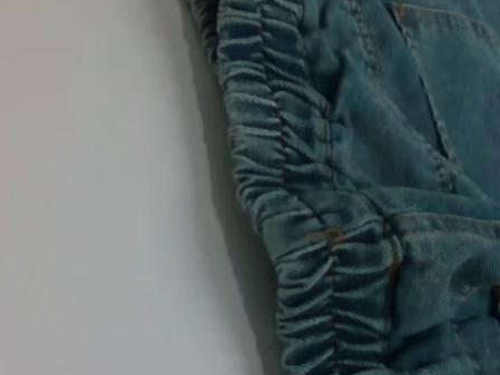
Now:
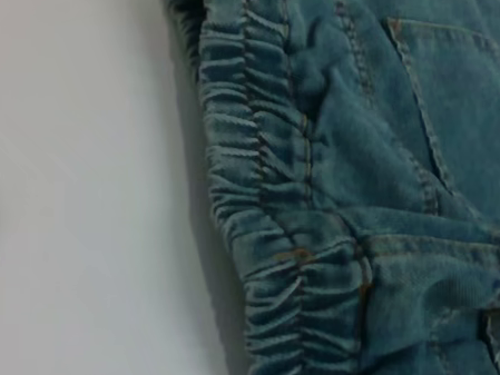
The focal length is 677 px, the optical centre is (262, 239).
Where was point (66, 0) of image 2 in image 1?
out of view
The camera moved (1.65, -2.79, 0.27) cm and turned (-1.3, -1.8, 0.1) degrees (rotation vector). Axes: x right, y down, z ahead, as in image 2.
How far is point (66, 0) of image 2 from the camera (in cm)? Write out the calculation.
Same point in image 1: out of view, so can't triangulate
Estimated depth ≈ 26.8 cm
